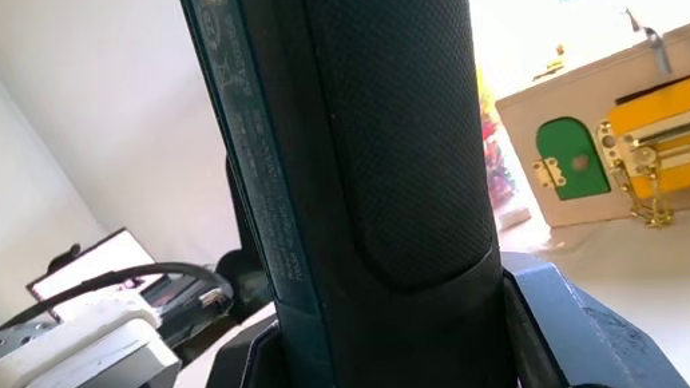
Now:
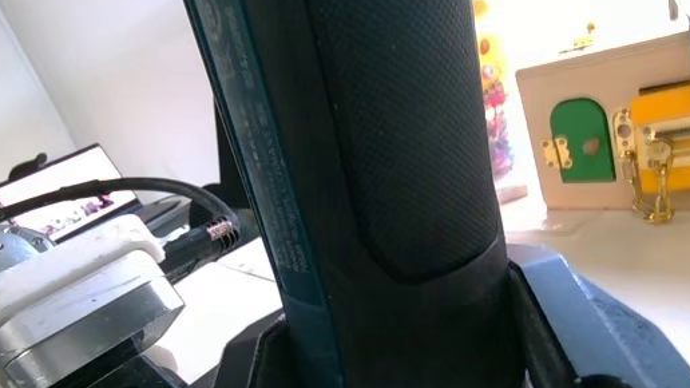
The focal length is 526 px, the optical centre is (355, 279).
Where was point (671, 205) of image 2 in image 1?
[669, 206]
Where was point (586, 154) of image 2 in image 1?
[577, 170]
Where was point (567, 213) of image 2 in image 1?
[570, 229]
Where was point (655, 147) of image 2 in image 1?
[641, 153]
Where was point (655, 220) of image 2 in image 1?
[657, 223]
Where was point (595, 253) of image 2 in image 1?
[601, 265]
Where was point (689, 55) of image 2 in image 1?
[653, 62]
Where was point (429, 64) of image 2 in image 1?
on the gripper
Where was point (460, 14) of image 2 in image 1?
on the gripper
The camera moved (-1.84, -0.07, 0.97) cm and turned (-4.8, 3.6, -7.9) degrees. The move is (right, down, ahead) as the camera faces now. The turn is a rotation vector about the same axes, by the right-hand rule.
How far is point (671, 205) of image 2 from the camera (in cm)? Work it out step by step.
Match in image 1: (669, 206)
Lens distortion: small
Corrected for the turn = (669, 206) rotated by (4.8, -3.6, 7.9) degrees = (639, 205)
Shift in x = 639 - 671 = -32 px
Pixels from centre = 639 - 355 = 284 px
Depth = (focal length · move right - pixels from centre · move ahead) / shift = (526 · (-1.84) - 284 · 0.97) / (-32) = (-967.84 - 275.48) / (-32) = -1243.32 / (-32) = 38.9 cm
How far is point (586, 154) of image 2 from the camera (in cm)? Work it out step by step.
Match in image 1: (577, 170)
Lens distortion: small
Corrected for the turn = (577, 170) rotated by (4.8, -3.6, 7.9) degrees = (558, 156)
Shift in x = 558 - 586 = -28 px
Pixels from centre = 558 - 355 = 203 px
Depth = (focal length · move right - pixels from centre · move ahead) / shift = (526 · (-1.84) - 203 · 0.97) / (-28) = (-967.84 - 196.91) / (-28) = -1164.75 / (-28) = 41.6 cm
